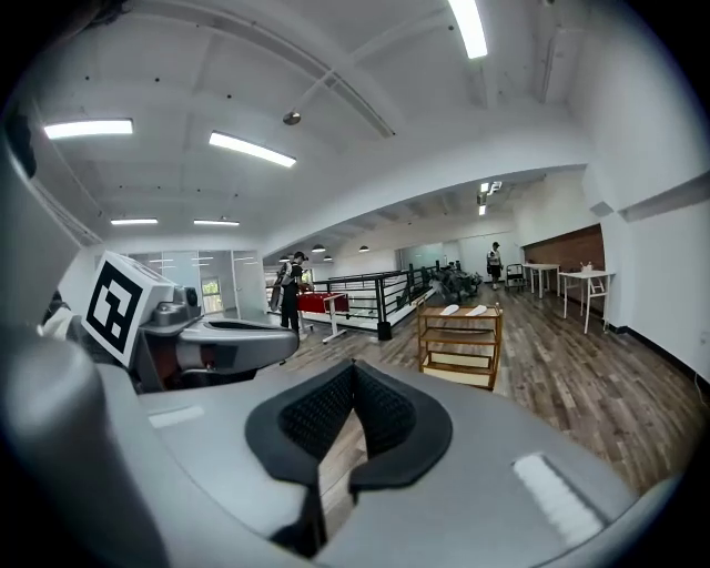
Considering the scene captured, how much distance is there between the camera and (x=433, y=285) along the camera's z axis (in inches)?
158.93

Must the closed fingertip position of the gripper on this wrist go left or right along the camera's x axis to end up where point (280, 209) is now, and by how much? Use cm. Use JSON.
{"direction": "left", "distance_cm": 234.6}

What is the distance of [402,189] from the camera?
2.401m

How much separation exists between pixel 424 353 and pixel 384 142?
341.7 centimetres

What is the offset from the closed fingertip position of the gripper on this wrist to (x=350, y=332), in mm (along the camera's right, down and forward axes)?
(-100, 976, 2956)

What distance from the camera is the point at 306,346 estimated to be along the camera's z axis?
8.343 feet

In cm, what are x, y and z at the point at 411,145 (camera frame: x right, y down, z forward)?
(89.0, -212.3, 220.8)

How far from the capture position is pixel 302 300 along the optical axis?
2.700m

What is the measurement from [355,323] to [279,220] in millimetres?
3935

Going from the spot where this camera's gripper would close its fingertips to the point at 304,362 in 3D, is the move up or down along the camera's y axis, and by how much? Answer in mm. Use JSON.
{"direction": "down", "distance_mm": 1072}

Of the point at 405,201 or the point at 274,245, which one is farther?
the point at 274,245

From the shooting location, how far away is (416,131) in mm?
2099

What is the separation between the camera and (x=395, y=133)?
7.594 ft

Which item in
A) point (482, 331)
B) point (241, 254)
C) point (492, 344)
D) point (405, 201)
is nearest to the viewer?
point (492, 344)

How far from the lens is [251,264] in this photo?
5.214m

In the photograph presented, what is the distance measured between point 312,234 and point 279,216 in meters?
1.856

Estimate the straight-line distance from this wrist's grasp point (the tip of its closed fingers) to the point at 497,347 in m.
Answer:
1.458

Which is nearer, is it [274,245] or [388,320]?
[388,320]

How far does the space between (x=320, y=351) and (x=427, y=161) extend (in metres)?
3.275

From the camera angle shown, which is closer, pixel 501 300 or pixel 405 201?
pixel 405 201

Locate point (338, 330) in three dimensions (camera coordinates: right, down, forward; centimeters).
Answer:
(-34.0, 106.2, 329.4)

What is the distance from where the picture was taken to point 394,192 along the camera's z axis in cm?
249.0

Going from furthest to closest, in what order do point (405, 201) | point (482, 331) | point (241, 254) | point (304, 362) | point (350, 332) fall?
point (241, 254) > point (350, 332) > point (405, 201) > point (304, 362) > point (482, 331)

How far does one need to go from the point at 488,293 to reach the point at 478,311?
14.715ft

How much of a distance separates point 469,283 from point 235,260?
7321 mm

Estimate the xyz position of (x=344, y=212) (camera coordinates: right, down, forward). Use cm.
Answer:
(-22.0, -128.7, 316.2)

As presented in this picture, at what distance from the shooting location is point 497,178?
160.5 centimetres
